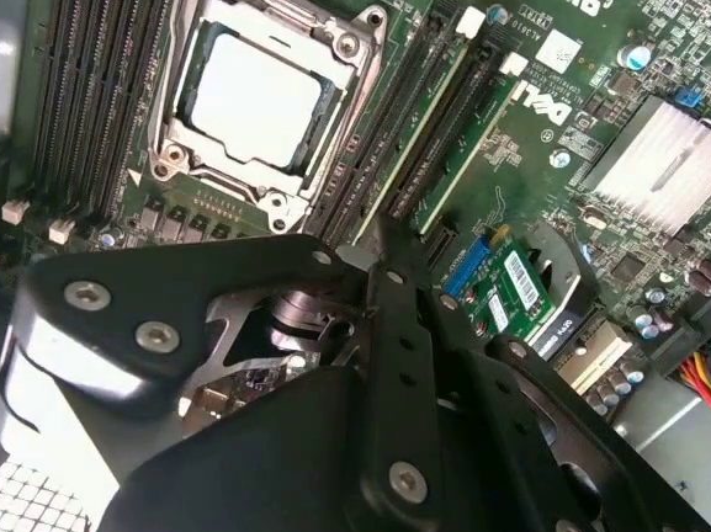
Question: When you look at this picture and think about how far things are from the camera, which would you say is nearer, the processor socket at pixel (251,94) or the spot at pixel (417,517)?
Answer: The spot at pixel (417,517).

Question: From this vantage point, how far off is the spot at pixel (403,436)?
Answer: 2.8 in.

Question: Of the spot at pixel (519,377) and the spot at pixel (127,390), which has the smaller depth?
Answer: The spot at pixel (127,390).

Question: Find the depth of the spot at pixel (651,285).
Answer: 9.1 in.

Question: For this image, determine the depth of the spot at pixel (701,173).
Answer: 7.5 in.

Question: From where this photo was taken, how far away is the spot at pixel (207,458)?
Answer: 2.5 in.

